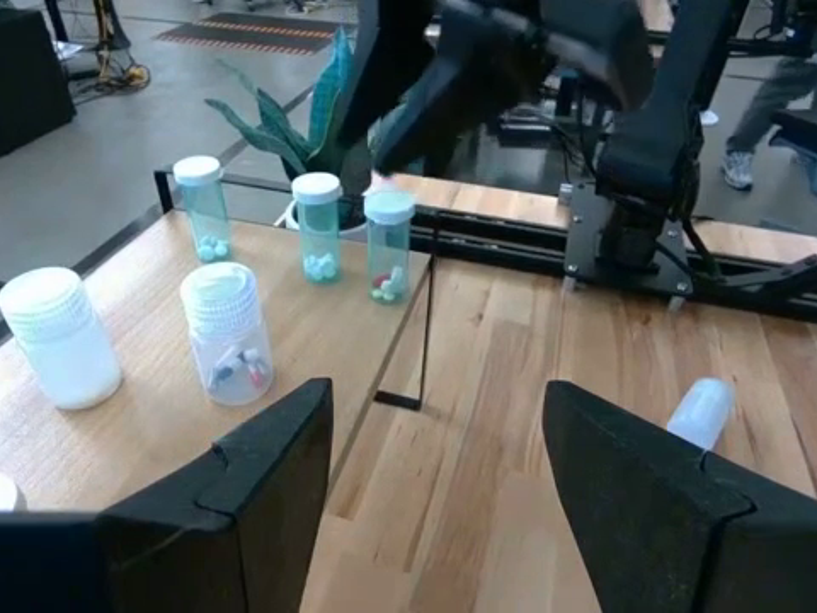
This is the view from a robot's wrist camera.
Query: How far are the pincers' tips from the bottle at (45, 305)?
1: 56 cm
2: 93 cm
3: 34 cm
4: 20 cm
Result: 4
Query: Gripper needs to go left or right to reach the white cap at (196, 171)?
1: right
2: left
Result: 2
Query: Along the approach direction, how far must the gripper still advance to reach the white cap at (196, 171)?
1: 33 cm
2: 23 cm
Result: 2
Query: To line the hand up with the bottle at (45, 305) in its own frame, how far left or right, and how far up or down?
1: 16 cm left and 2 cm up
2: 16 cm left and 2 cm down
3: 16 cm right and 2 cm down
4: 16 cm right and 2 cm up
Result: 2
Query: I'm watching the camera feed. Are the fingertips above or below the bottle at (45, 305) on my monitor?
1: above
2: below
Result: 2
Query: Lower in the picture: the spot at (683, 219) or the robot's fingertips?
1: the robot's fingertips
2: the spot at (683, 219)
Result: 1
